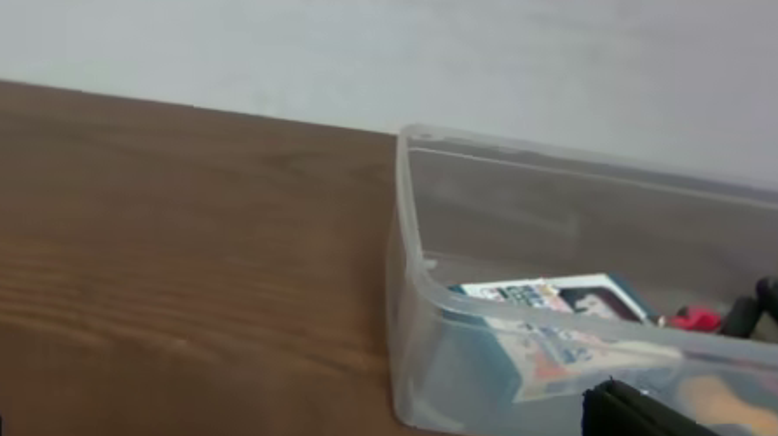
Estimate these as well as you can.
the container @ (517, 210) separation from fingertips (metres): 0.355
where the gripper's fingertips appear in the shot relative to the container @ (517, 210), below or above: below
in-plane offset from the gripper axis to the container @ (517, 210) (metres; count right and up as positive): [0.153, -0.111]
